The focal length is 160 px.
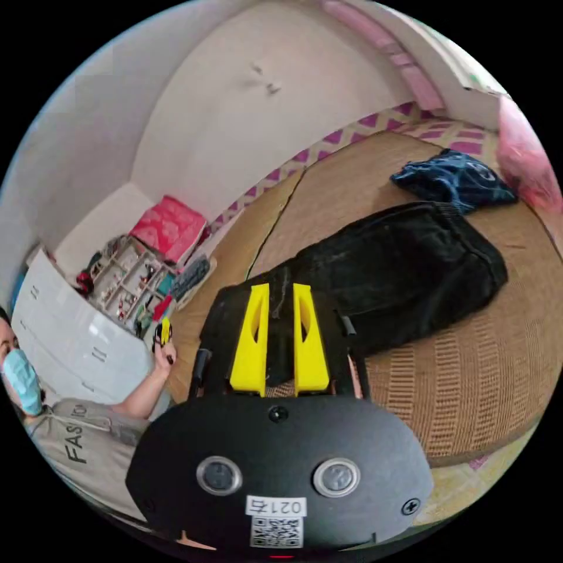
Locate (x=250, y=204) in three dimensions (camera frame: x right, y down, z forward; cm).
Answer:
(-39.1, -96.2, 182.4)

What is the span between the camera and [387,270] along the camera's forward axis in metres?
0.242

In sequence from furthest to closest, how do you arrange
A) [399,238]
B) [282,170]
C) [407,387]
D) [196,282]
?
[282,170] → [196,282] → [399,238] → [407,387]

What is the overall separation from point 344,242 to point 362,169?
1.839 ft

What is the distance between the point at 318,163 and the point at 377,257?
1421mm

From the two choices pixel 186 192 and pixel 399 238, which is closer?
pixel 399 238

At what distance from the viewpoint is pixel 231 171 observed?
5.462ft

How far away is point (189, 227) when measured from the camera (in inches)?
87.54

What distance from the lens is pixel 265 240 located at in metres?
0.727

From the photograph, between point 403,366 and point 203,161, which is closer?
point 403,366

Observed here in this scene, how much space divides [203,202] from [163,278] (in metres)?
1.322

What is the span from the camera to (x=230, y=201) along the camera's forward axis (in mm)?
2033

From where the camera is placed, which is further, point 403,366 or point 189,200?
point 189,200

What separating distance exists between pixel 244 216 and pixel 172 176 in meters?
1.537

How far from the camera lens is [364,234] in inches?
12.74

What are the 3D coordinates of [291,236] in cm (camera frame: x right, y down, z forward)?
(3.0, -18.0, 58.4)

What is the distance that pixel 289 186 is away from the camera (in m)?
1.200

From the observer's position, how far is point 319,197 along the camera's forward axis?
2.223ft

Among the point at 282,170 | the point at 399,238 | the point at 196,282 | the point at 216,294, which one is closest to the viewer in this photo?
the point at 399,238

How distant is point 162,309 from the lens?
1542 millimetres

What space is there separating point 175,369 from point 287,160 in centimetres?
191.9

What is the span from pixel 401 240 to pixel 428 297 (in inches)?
4.97

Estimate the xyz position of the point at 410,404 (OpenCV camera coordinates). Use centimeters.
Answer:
(15.3, 14.2, 13.2)
